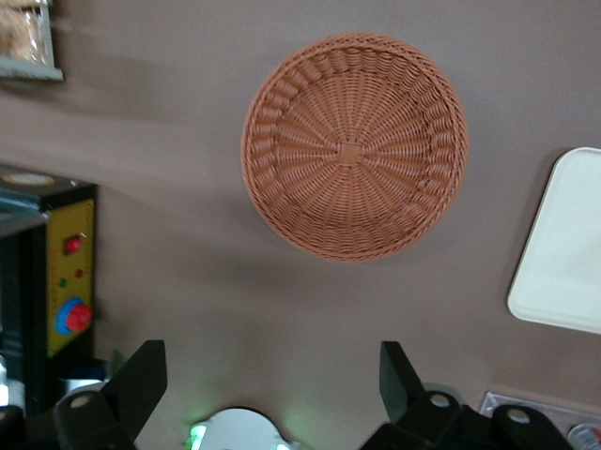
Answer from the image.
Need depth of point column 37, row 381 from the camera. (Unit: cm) approx. 54.1cm
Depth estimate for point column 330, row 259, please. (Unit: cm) approx. 52.1cm
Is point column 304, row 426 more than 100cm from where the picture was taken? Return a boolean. false
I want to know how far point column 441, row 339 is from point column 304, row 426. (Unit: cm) approx. 29.7cm
